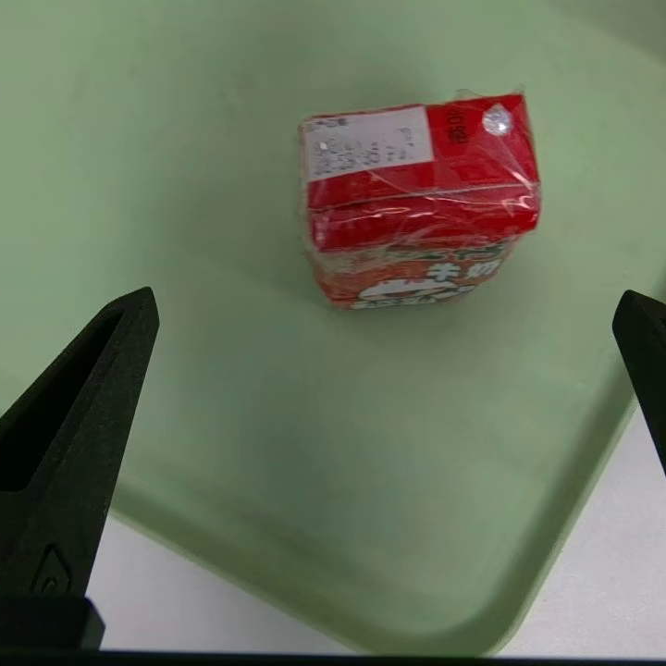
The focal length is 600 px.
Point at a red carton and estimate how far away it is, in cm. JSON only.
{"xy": [419, 172], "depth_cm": 11.7}
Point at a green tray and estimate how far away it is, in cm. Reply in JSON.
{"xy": [16, 158], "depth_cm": 21.4}
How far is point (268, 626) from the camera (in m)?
0.208
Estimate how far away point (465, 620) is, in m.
0.205
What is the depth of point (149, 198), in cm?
21.2
